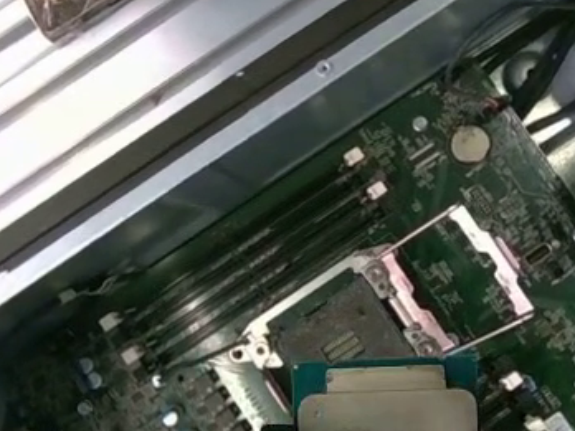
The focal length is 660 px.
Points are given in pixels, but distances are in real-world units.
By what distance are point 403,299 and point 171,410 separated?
13.0 cm

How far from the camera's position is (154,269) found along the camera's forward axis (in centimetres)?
35.0

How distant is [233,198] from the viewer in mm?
328

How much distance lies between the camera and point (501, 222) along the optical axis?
33.2cm

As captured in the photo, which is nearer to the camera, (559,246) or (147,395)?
(559,246)

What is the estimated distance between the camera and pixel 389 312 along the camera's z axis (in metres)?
0.332

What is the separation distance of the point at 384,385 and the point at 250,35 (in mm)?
259

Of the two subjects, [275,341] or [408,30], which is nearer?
[408,30]

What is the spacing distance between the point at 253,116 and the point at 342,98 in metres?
0.079

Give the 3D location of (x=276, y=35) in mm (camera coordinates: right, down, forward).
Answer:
(-5, -100, 366)

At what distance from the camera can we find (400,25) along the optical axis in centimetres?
19.5

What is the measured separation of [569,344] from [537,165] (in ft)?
0.306

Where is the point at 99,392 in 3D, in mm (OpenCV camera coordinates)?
(-96, 91, 351)

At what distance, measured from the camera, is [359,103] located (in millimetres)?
303

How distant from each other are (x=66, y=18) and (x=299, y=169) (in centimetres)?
16.0

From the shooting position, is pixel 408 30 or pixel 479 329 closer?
pixel 408 30

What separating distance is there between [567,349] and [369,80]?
17.5 centimetres

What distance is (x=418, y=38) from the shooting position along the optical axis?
22.7 centimetres

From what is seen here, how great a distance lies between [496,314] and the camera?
0.330 metres

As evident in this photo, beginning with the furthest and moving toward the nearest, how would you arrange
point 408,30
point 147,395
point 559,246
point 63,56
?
1. point 63,56
2. point 147,395
3. point 559,246
4. point 408,30

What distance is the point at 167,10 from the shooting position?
1.249ft

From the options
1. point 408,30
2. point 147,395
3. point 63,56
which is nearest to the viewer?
point 408,30

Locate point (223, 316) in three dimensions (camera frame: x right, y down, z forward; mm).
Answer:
(-32, 52, 345)
